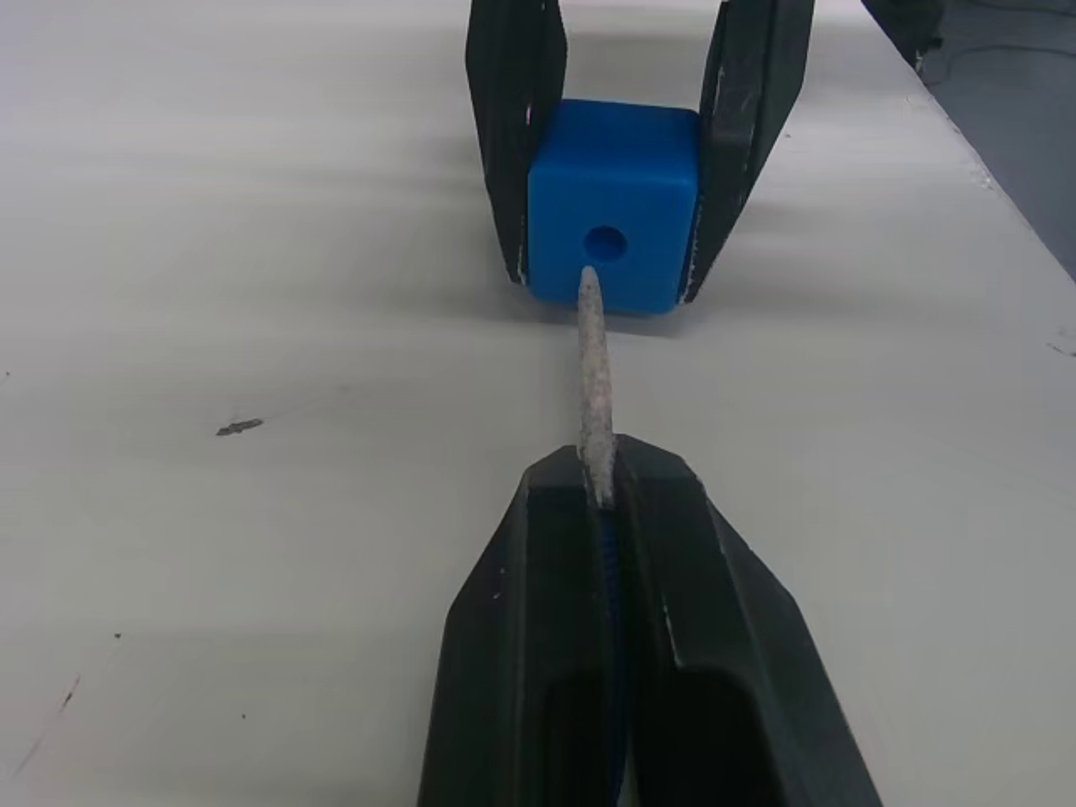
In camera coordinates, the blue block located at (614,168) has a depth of 11 centimeters.
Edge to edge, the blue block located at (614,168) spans 3 centimeters.
